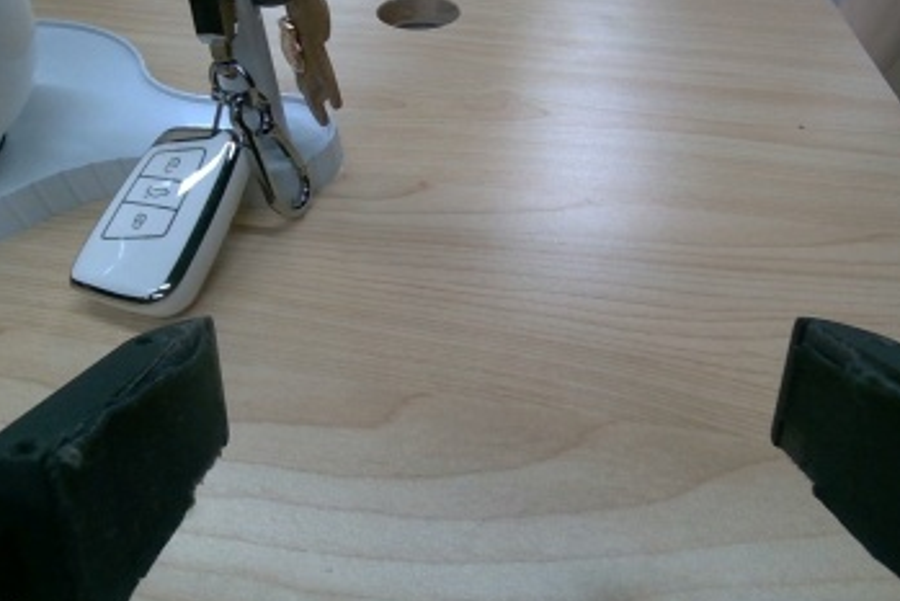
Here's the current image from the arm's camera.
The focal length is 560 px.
> I'd like to know the width of the white key fob located at (148, 254). (Unit: cm) Roughly is fine.
~4 cm
> I need the length of the white key fob located at (148, 254). (Unit: cm) Roughly is fine.
~6 cm
> Checking: how far is the white key fob located at (148, 254) from my camera right now (cm)? Roughly is fine.
~17 cm
